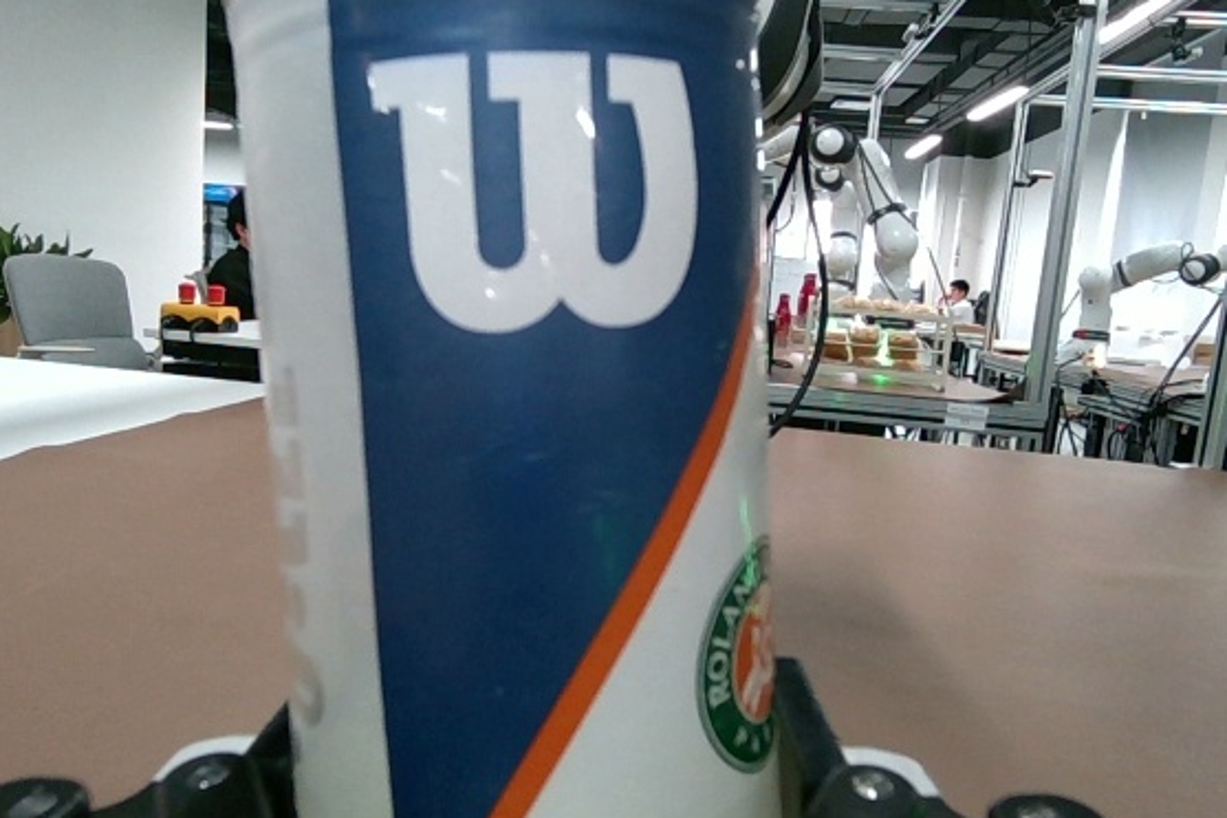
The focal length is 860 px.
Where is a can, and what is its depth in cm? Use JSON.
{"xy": [534, 389], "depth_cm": 8.9}
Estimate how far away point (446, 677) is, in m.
0.092
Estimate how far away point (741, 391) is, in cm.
10.3
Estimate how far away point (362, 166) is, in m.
0.088
